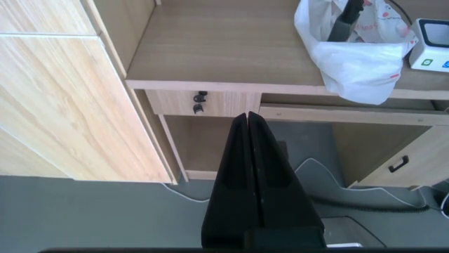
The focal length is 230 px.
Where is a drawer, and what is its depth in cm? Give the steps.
Location: (226, 104)
Opposite edges: (150, 102), (258, 105)
Apparent span = √((258 − 150)² + (105 − 102)²) = 108 px
Actual span ≈ 29.5 cm
Depth = focal length × actual span ÷ apparent span = 230 × 29.5 ÷ 108 = 62.8 cm
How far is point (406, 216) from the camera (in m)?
1.056
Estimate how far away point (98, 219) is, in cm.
105.5
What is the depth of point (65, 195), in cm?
112.4
